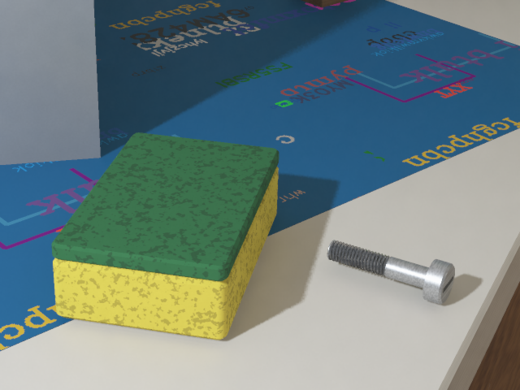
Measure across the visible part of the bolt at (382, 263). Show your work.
True span ≈ 4.7 cm
Opposite edges: (328, 247), (451, 285)
Apparent span = √((451 - 328)² + (285 - 247)²) = 129 px
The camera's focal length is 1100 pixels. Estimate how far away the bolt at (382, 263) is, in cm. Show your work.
Depth = focal length · true span / apparent span = 1100 · 4.7 / 129 = 40.1 cm
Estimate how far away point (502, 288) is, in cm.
41.9
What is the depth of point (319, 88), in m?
0.57
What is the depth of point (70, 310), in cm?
37.6
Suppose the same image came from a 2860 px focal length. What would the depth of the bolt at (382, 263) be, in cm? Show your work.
Depth = focal length · true span / apparent span = 2860 · 4.7 / 129 = 104.2 cm
